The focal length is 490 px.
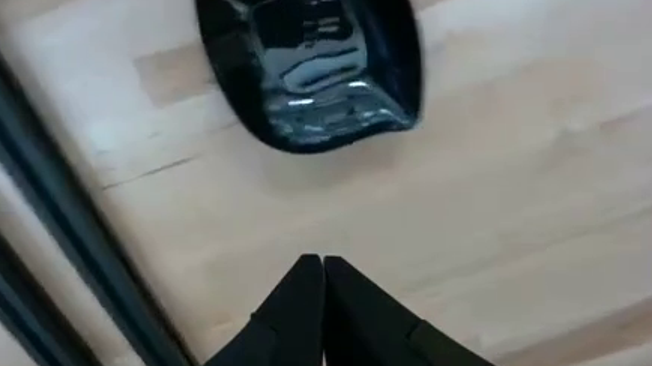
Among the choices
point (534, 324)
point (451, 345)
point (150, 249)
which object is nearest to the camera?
point (451, 345)

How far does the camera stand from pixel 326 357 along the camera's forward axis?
92 mm

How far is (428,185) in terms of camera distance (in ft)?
0.856

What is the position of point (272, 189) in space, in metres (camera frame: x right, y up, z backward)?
(-0.028, -0.004, -0.250)

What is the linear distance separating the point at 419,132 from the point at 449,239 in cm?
6.8

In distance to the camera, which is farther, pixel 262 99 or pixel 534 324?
pixel 534 324

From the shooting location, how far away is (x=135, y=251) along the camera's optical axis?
0.255 metres

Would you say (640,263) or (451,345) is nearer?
(451,345)

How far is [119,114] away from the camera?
22.3 cm

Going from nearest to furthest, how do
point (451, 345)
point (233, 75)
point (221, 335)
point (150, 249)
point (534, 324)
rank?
point (451, 345) < point (233, 75) < point (150, 249) < point (221, 335) < point (534, 324)

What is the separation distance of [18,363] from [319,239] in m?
0.191

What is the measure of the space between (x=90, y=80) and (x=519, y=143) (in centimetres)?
21.1

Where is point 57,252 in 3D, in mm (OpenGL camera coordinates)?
(-143, -37, -246)

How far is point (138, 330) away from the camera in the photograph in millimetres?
265

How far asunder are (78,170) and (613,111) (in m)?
0.269

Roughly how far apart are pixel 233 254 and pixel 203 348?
72mm

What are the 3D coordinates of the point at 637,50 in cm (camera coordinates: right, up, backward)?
(14.7, 6.3, -24.4)

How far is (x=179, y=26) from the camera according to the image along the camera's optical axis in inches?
8.29

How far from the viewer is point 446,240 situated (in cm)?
27.8

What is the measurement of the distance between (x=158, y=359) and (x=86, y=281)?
0.067 meters

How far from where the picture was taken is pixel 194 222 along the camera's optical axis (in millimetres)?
253

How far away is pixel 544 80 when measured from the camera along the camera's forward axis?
0.245 m

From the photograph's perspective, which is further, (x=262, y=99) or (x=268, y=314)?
(x=262, y=99)
